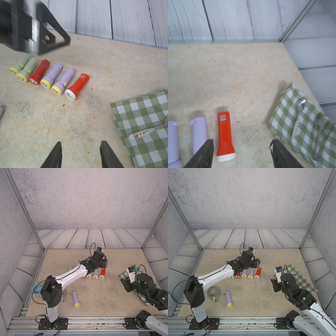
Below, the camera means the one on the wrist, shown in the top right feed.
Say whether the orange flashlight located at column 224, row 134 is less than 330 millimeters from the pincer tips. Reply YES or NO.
YES

